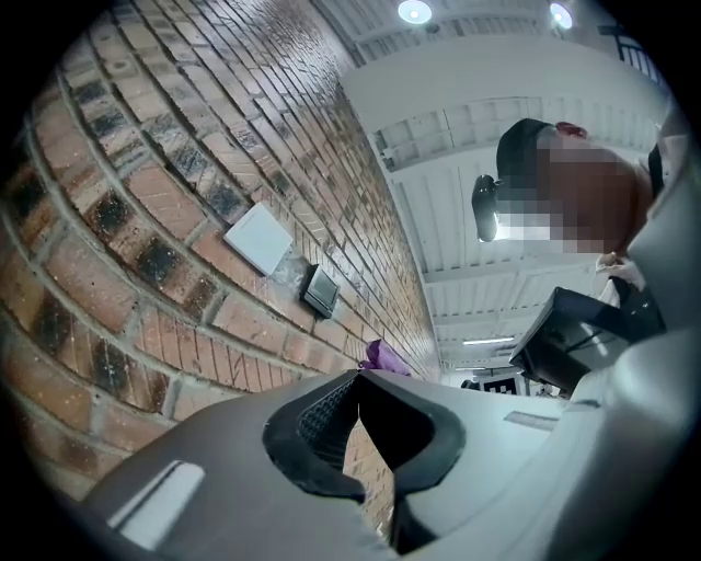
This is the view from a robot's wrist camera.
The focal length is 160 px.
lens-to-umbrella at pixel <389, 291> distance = Not in frame
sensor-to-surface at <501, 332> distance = 262.4 centimetres
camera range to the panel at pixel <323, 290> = 34.6 centimetres
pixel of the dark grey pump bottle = Can't see any dark grey pump bottle
